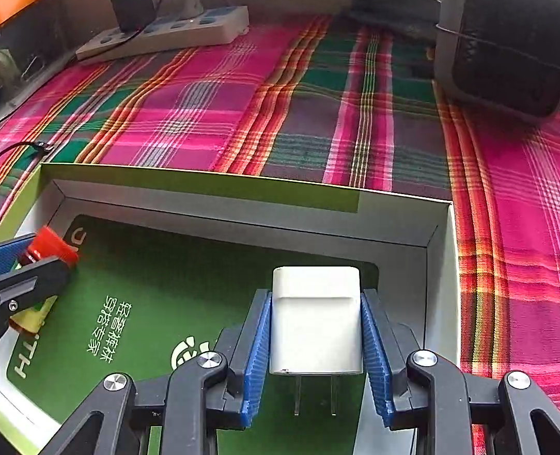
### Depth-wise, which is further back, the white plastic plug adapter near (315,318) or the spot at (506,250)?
the spot at (506,250)

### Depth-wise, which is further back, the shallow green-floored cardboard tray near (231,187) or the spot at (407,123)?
the spot at (407,123)

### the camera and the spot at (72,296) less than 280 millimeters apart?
yes

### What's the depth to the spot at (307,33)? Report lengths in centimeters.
30.9 centimeters

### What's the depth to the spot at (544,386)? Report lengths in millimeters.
94 millimeters

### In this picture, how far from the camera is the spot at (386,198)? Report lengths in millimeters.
121 millimeters

